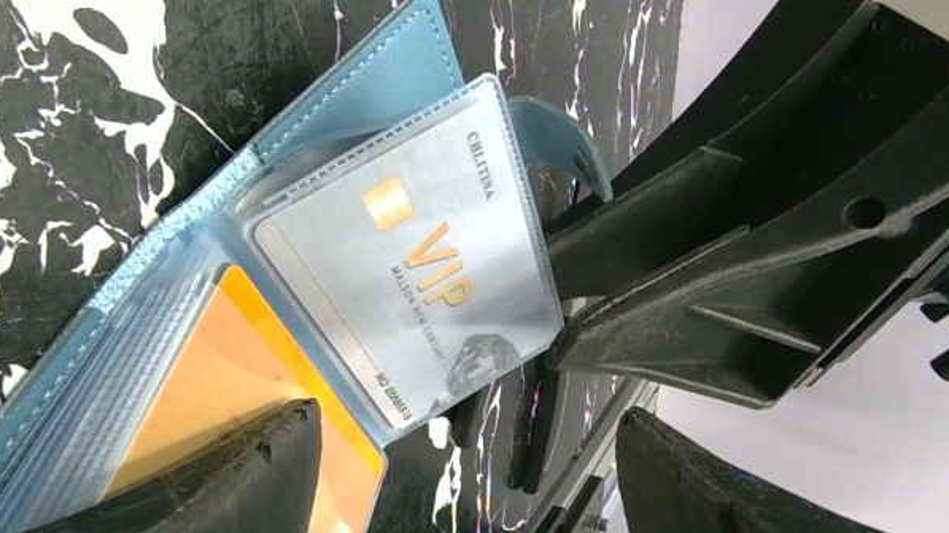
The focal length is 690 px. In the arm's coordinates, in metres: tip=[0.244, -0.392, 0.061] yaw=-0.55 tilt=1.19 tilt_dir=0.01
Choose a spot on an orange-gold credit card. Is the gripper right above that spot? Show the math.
Orange-gold credit card: at (242, 369)
Going straight down, the gripper lands at: (338, 391)
Gap right in the picture: about -0.032 m
Gap up in the picture: about 0.019 m
Picture right, in the arm's axes = (cos(yaw), sin(yaw)) = (cos(-0.55), sin(-0.55)) = (0.853, -0.523)
Picture up, in the arm's axes = (-sin(yaw), cos(yaw)) = (0.523, 0.853)
Move = gap right * picture right + gap up * picture up = -0.032 * (0.853, -0.523) + 0.019 * (0.523, 0.853) = (-0.017, 0.033) m
New position = tip + move = (0.244, -0.392) + (-0.017, 0.033) = (0.227, -0.359) m
Distance to move = sqrt((-0.017)^2 + 0.033^2) = 0.037 m
Lined up (within 0.02 m)? 0.037 >= 0.02, so no
